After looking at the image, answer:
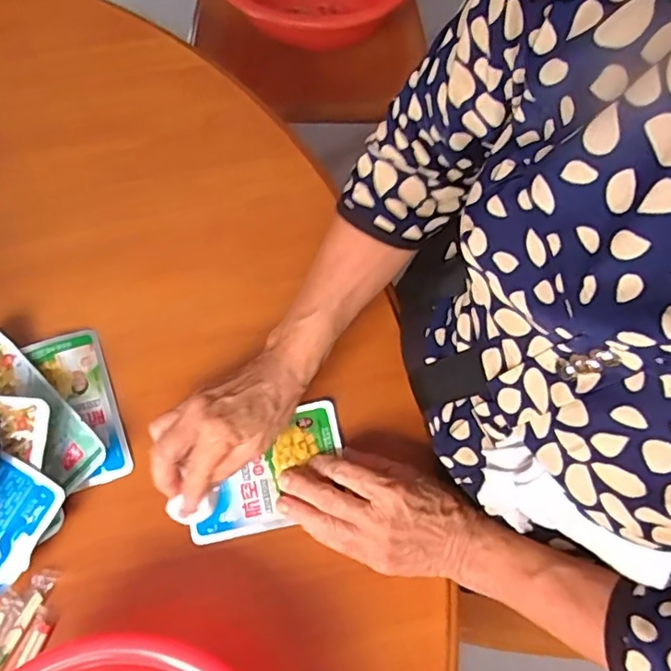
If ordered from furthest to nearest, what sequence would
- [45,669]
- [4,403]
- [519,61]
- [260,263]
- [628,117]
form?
[260,263], [4,403], [45,669], [519,61], [628,117]

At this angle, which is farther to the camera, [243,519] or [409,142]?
[243,519]

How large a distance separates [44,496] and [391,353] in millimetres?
289

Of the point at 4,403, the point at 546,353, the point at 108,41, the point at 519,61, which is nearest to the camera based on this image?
the point at 519,61

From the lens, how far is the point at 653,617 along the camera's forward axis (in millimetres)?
329

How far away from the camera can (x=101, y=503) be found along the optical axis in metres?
0.438

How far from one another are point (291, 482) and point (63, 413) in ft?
0.622

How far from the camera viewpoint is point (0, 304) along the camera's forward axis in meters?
0.479

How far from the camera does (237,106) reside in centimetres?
56.4

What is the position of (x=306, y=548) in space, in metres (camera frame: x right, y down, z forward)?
(-0.023, 0.164, 0.444)

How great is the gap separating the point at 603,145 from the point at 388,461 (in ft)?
0.956

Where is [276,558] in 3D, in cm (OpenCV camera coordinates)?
(-4.6, 17.0, 44.0)

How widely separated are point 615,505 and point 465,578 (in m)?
0.164

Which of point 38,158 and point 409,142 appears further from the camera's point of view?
point 38,158

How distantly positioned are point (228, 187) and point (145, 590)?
1.141 ft

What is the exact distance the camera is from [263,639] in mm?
426

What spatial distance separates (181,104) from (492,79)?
0.371 m

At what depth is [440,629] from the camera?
0.431 metres

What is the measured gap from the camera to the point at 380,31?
958mm

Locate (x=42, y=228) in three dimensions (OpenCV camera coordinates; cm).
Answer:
(-26.7, -9.8, 50.7)

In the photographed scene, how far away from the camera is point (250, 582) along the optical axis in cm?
43.6

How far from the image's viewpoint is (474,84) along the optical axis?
0.307 meters

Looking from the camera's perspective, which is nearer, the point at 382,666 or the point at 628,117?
the point at 628,117
